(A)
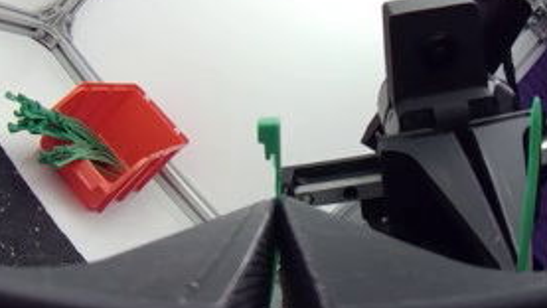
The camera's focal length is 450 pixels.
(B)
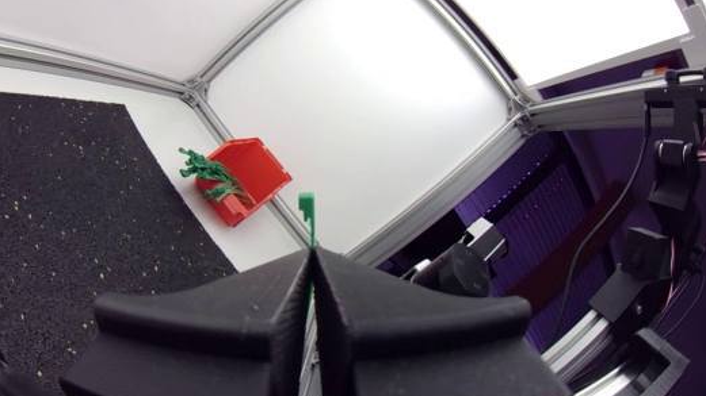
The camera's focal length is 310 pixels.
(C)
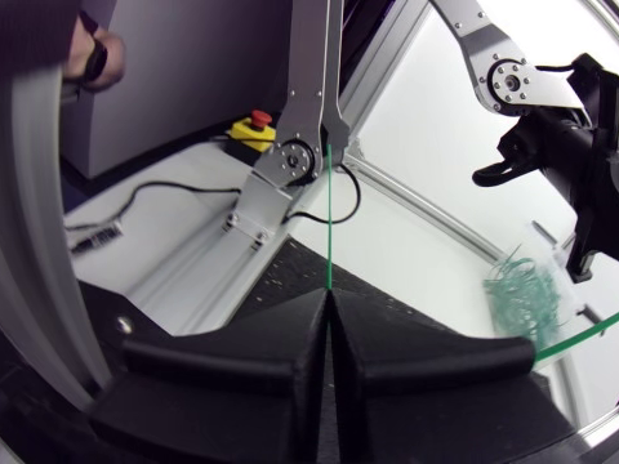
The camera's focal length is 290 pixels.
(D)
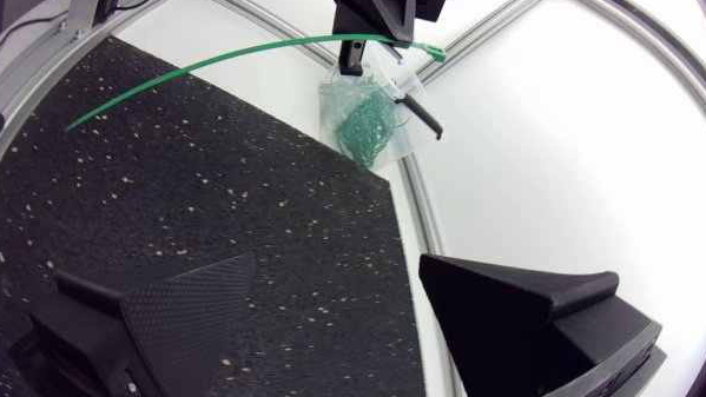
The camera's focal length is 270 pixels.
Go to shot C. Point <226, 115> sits two hundred three centimetres from the camera.
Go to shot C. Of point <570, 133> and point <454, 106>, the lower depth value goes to point <570, 133>.
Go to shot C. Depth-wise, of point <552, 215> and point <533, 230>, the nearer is point <533, 230>.
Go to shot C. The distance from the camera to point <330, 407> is twenty-four centimetres.
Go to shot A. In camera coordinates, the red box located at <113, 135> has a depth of seventy-five centimetres.
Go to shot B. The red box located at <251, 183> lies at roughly seventy-five centimetres from the camera.
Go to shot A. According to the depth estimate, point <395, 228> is nineteen centimetres from the camera.
